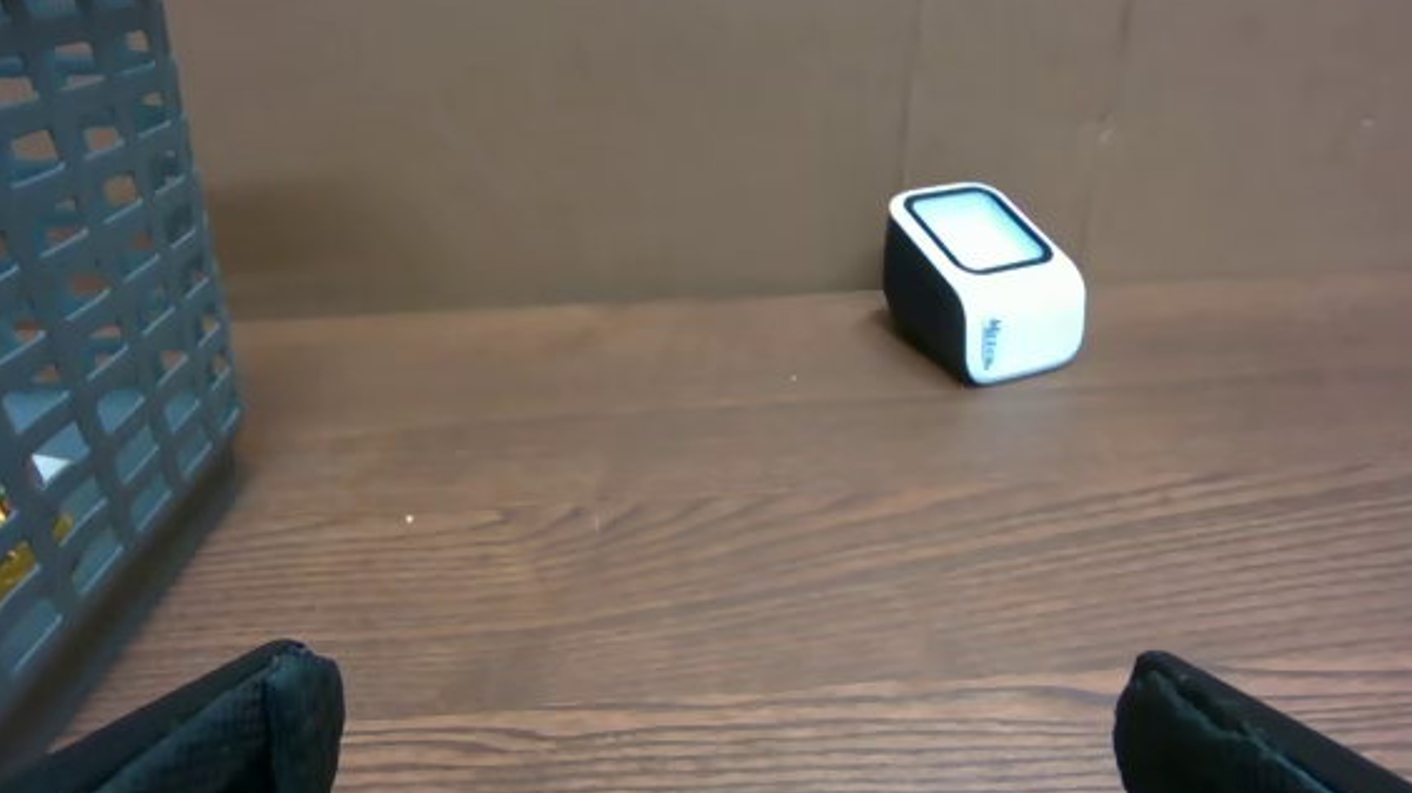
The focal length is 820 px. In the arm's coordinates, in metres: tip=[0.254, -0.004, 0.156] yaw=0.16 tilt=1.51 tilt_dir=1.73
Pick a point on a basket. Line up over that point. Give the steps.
Basket: at (66, 326)
Going straight down, the gripper lands: below the picture
Offset right in the picture: about -0.222 m
Offset up in the picture: about 0.185 m
Picture right, in the arm's axes = (cos(yaw), sin(yaw)) = (cos(0.16), sin(0.16)) = (0.987, 0.159)
Picture up, in the arm's axes = (-sin(yaw), cos(yaw)) = (-0.159, 0.987)
Move = offset right * picture right + offset up * picture up = -0.222 * (0.987, 0.159) + 0.185 * (-0.159, 0.987) = (-0.249, 0.147) m
New position = tip + move = (0.254, -0.004) + (-0.249, 0.147) = (0.005, 0.143) m
Distance to move = sqrt((-0.249)^2 + 0.147^2) = 0.289 m
Already lined up (within 0.02 m)? 0.289 >= 0.02, so no
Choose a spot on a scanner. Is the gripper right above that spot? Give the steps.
Scanner: at (987, 283)
Going straight down, the gripper lands: below the picture
Offset right in the picture: about 0.157 m
Offset up in the picture: about 0.380 m
Picture right, in the arm's axes = (cos(yaw), sin(yaw)) = (cos(0.16), sin(0.16)) = (0.987, 0.159)
Picture up, in the arm's axes = (-sin(yaw), cos(yaw)) = (-0.159, 0.987)
Move = offset right * picture right + offset up * picture up = 0.157 * (0.987, 0.159) + 0.380 * (-0.159, 0.987) = (0.095, 0.400) m
New position = tip + move = (0.254, -0.004) + (0.095, 0.400) = (0.349, 0.396) m
Distance to move = sqrt(0.095^2 + 0.400^2) = 0.411 m
Lined up (within 0.02 m)? 0.411 >= 0.02, so no
